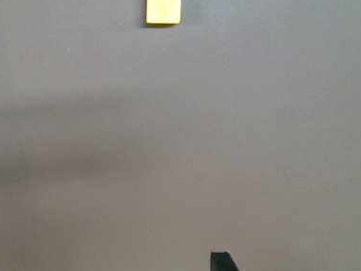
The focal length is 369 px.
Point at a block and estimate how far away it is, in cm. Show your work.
Location: (164, 5)
Edges: (146, 6), (181, 6)
Apparent span = 181 - 146 = 35 px
True span ~ 5.3 cm
Depth = focal length * true span / apparent span = 369 * 5.3 / 35 = 55.9 cm
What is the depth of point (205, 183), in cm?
64.9
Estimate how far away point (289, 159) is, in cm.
63.3
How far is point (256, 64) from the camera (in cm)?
59.7
